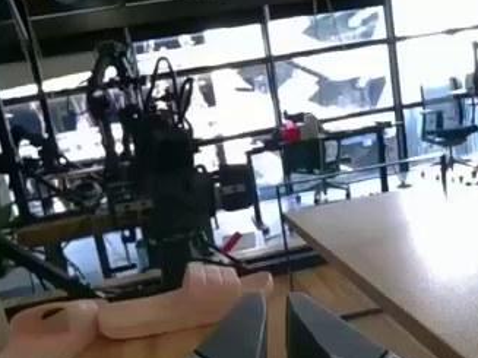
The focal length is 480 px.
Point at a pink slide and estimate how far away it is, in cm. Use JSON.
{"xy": [189, 307], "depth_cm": 63.6}
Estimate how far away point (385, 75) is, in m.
4.674
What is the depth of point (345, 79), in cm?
466.3
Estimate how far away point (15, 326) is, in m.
0.632
